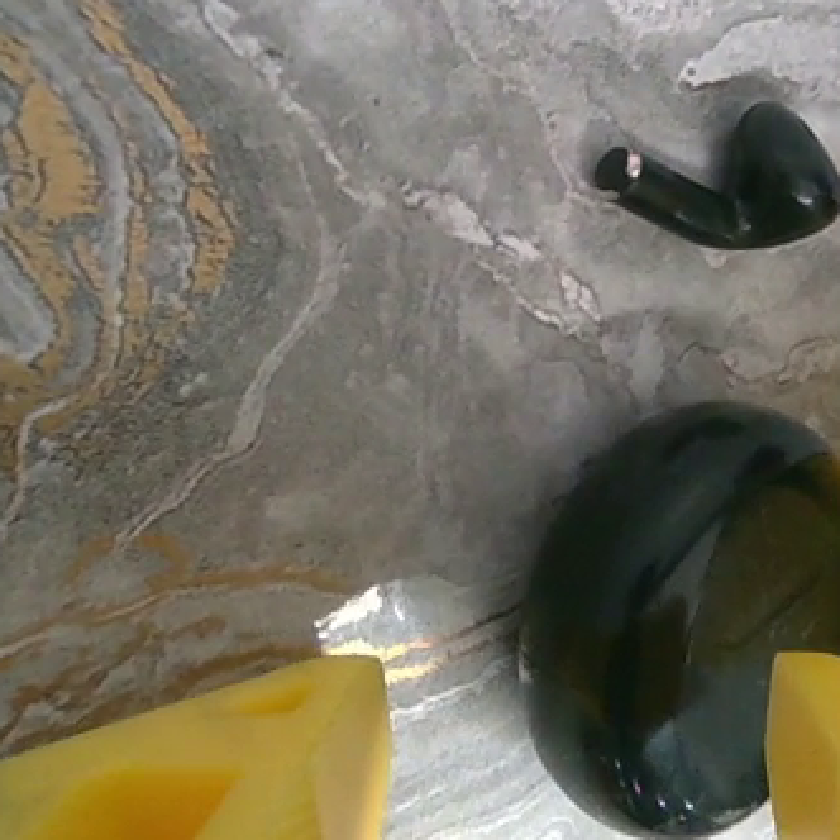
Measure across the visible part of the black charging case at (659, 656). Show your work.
Physical size ≈ 4.7 cm
Edges: (578, 797), (794, 423)
Apparent size = √((794 − 578)² + (797 − 423)²) = 432 px
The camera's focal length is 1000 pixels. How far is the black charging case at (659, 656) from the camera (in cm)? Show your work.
Distance from the camera = focal length × physical size / apparent size = 1000 × 4.7 / 432 = 10.9 cm
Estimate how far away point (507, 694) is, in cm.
11.2
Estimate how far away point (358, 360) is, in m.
0.093
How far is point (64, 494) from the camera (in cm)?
7.8
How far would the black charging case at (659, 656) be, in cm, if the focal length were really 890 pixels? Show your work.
Distance from the camera = focal length × physical size / apparent size = 890 × 4.7 / 432 = 9.7 cm
